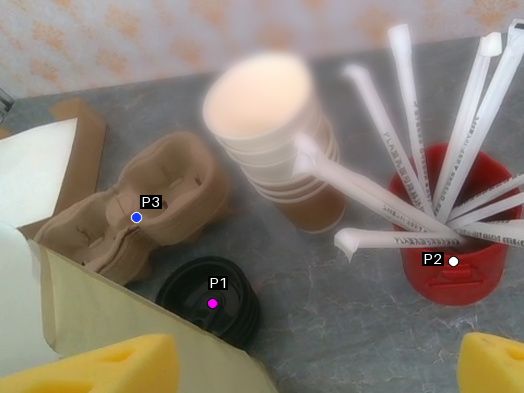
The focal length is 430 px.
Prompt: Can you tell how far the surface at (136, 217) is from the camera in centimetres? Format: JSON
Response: {"value_cm": 43.5}

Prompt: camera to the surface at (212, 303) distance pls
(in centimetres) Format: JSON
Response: {"value_cm": 40.1}

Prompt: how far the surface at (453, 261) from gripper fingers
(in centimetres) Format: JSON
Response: {"value_cm": 22.2}

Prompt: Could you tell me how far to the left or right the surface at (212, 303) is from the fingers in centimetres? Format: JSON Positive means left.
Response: {"left_cm": 9.8}

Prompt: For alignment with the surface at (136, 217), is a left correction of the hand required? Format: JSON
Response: {"value": true}

